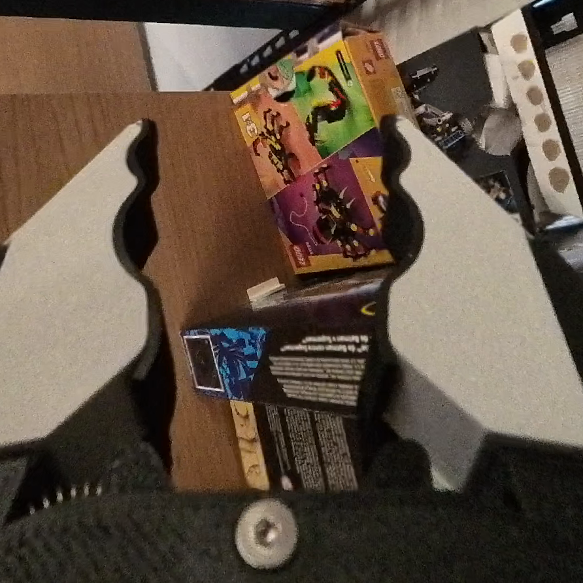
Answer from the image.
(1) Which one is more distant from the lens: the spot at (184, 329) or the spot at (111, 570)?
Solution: spot at (184, 329)
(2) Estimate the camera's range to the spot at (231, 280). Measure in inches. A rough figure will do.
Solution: 17
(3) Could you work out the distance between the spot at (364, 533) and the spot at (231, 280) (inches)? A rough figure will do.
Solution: 15
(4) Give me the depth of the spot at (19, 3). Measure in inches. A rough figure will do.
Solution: 14
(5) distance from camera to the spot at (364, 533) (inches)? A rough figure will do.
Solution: 2
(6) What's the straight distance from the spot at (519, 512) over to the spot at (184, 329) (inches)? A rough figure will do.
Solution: 14
